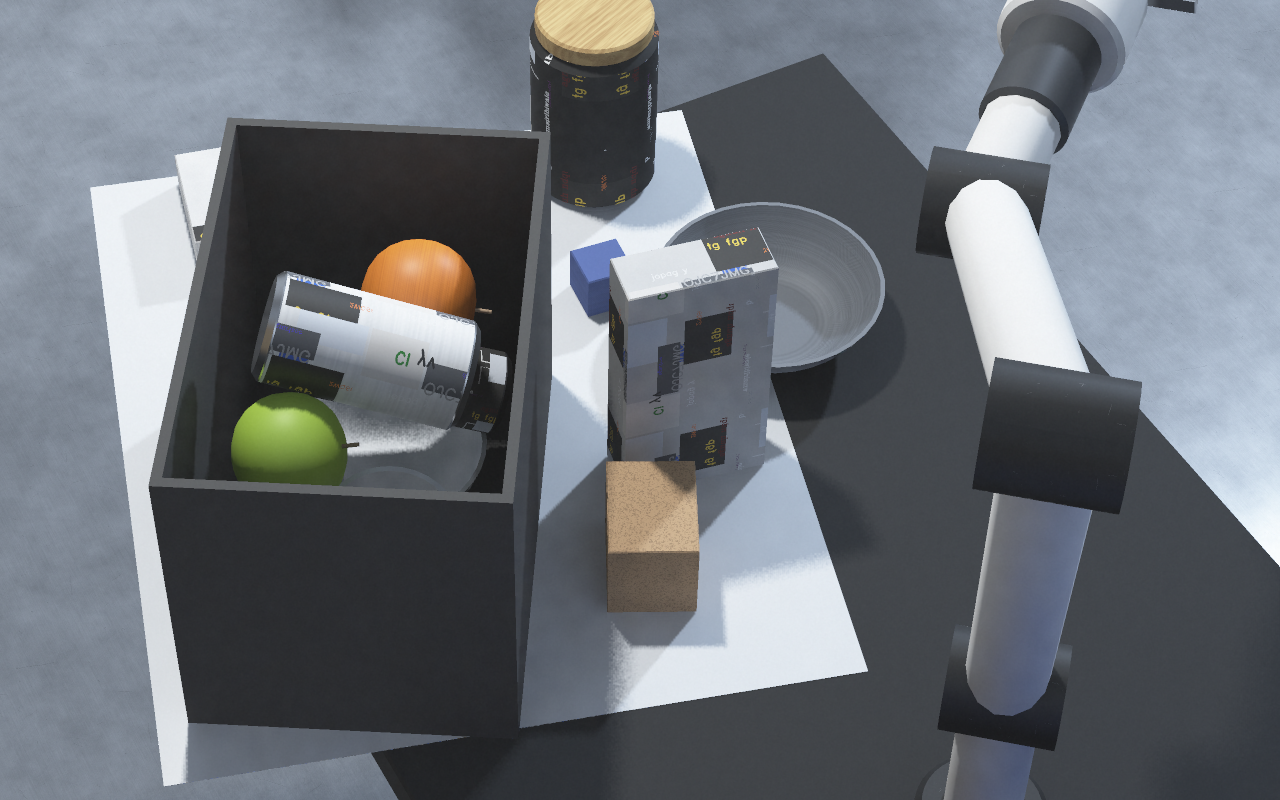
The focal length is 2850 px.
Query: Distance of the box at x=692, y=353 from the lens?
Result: about 1.8 metres
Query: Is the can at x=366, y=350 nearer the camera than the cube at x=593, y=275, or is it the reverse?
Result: the can
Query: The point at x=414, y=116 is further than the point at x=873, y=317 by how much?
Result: about 1.2 metres
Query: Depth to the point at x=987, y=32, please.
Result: about 3.2 metres
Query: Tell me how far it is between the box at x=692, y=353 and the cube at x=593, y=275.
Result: about 0.2 metres
